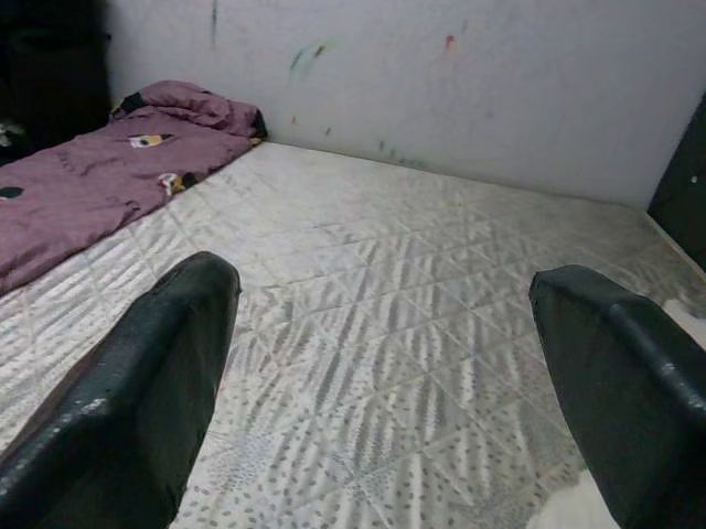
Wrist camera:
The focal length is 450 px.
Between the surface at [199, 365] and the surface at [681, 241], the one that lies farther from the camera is the surface at [681, 241].
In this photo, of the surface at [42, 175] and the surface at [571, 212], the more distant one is the surface at [571, 212].
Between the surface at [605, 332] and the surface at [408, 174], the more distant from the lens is the surface at [408, 174].
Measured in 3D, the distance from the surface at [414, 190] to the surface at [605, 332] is 128.3 centimeters.
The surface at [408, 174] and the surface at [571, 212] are 49.8 centimeters apart.
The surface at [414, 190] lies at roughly 133.0 centimeters from the camera.
